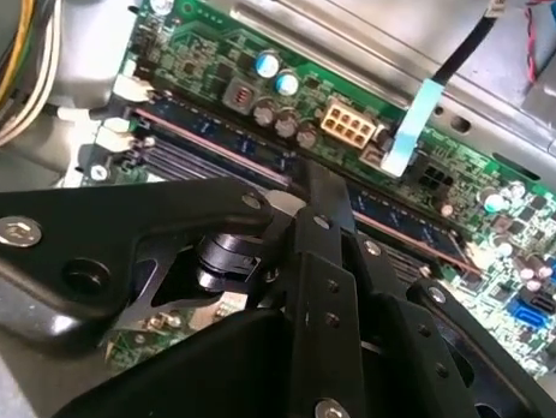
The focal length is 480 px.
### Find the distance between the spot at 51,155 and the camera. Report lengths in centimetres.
roughly 20.5 centimetres

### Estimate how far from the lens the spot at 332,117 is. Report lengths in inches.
roughly 6.8 inches

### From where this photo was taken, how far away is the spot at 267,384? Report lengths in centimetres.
roughly 7.2 centimetres

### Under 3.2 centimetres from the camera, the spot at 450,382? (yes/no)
no

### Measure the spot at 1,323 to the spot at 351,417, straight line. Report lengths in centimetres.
roughly 5.0 centimetres

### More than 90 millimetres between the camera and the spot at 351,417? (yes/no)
no

